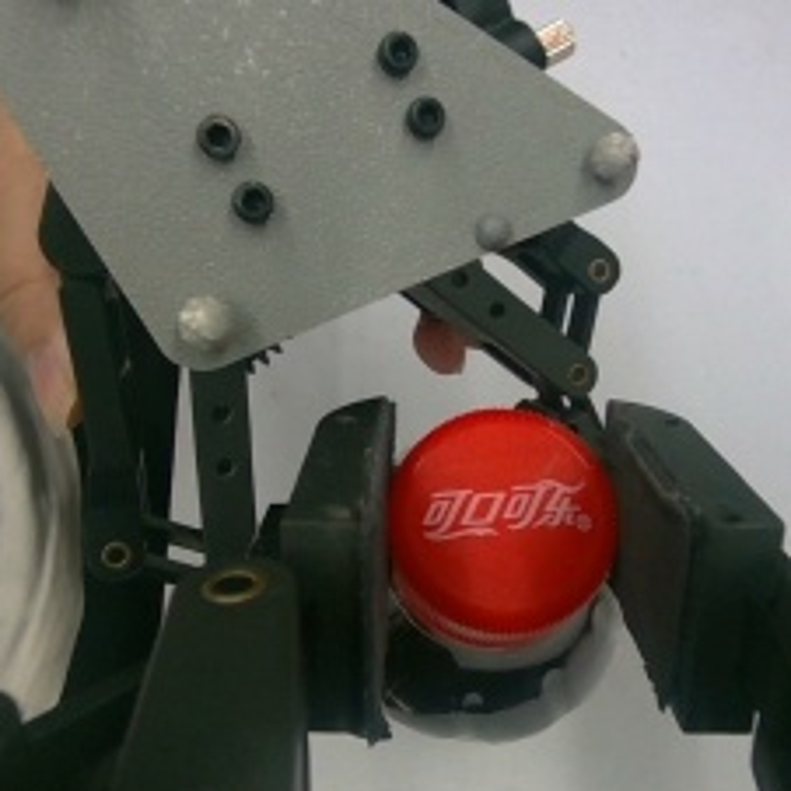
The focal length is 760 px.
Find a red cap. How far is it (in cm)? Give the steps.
Position in the image: (502, 530)
Edge pixels: (502, 411), (502, 645)
Size in pixels = 645 - 411 = 234 px
True size: about 3.0 cm
Distance from the camera = focal length * true size / size in pixels = 760 * 3.0 / 234 = 9.7 cm
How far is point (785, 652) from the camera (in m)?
0.071
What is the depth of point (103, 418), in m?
0.152
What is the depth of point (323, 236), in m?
0.105
